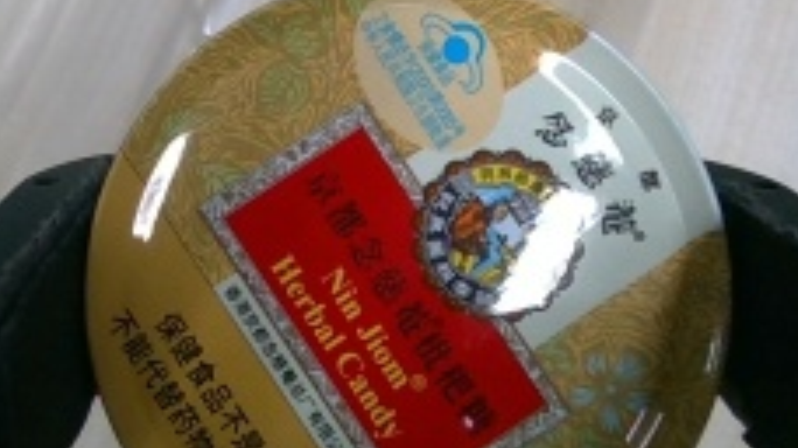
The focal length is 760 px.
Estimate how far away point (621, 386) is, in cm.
7.7
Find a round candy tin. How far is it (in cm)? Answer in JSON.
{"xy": [411, 250], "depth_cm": 7.7}
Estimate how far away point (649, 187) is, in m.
0.078
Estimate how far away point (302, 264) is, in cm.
7.7
